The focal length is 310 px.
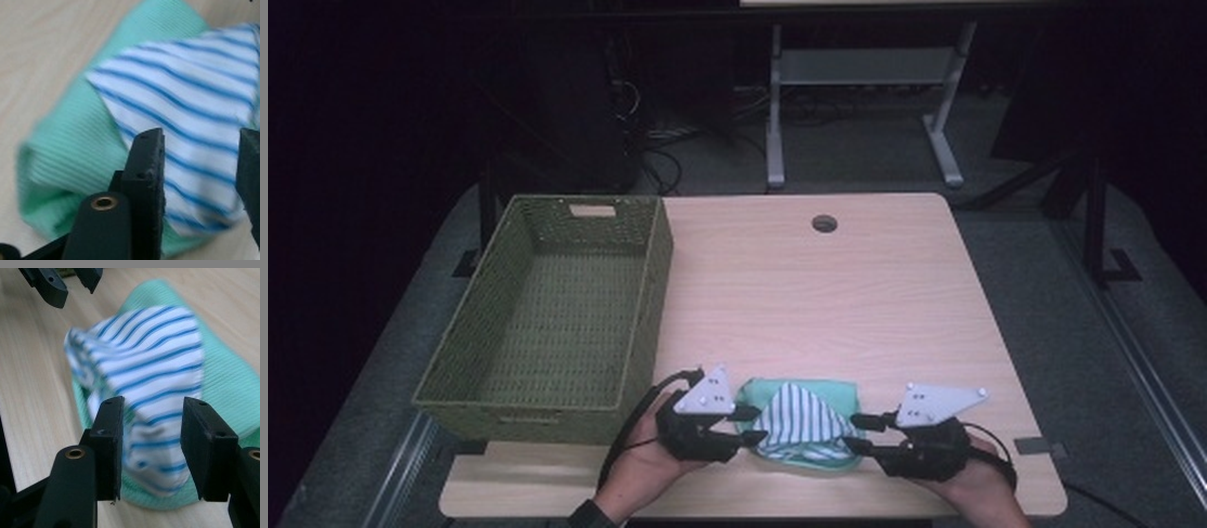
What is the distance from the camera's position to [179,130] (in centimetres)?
16.5

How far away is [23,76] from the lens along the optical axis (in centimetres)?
23.0

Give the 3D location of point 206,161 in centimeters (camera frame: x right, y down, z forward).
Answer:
(4.0, 1.6, 15.7)

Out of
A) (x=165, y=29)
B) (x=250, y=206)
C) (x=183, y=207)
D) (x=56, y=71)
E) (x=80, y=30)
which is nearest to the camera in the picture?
(x=250, y=206)

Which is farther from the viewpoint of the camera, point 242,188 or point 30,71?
point 30,71

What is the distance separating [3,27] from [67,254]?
0.25 metres

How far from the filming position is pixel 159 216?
8.1 centimetres

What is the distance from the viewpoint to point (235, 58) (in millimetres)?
180

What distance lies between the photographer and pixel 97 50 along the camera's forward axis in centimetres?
24.0

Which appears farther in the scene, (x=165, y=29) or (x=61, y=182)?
(x=165, y=29)

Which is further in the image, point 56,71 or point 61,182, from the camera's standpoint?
point 56,71

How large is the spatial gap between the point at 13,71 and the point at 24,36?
0.04 metres

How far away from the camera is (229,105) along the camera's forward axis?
0.17 metres

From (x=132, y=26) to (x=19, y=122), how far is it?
0.09m

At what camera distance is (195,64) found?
0.18 metres

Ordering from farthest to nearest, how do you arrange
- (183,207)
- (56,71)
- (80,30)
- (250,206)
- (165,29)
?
(80,30)
(56,71)
(165,29)
(183,207)
(250,206)

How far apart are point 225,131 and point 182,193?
1.68 inches

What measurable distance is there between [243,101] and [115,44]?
0.277 ft

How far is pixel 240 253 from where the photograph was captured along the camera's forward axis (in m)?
0.15

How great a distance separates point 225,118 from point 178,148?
32 millimetres

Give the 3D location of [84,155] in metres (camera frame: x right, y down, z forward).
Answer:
(-0.021, 0.012, 0.150)

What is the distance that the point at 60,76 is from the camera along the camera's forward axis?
0.23m

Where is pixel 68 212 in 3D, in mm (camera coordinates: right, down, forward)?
(-29, 40, 154)
